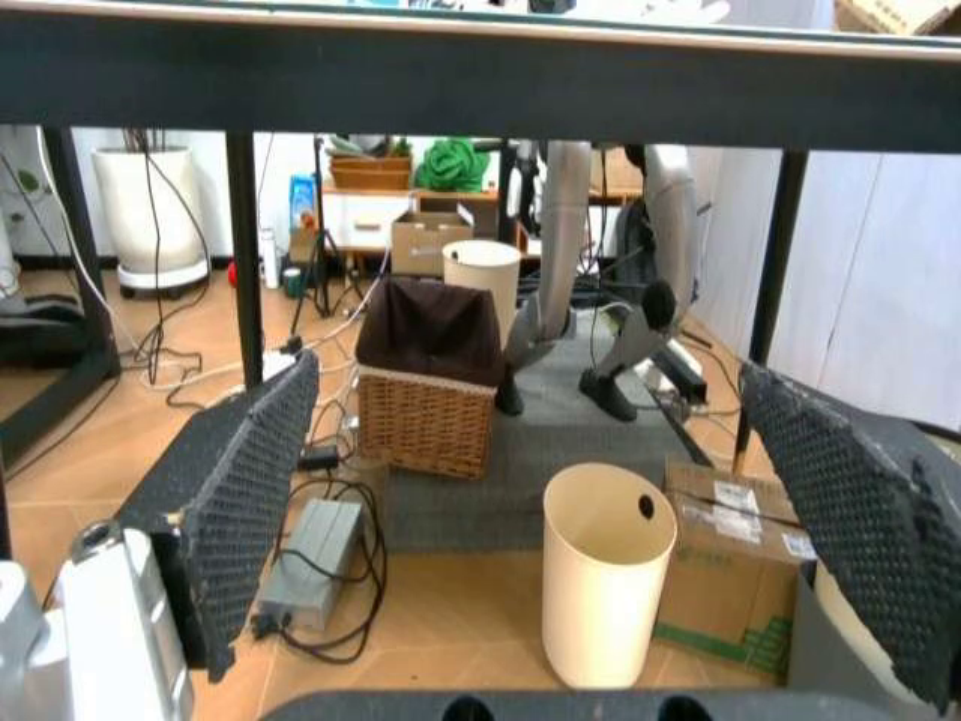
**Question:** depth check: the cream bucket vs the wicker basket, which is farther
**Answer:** the wicker basket

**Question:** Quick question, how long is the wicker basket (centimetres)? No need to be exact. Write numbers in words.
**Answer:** thirty centimetres

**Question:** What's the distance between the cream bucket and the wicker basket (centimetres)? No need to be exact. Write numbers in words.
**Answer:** forty-eight centimetres

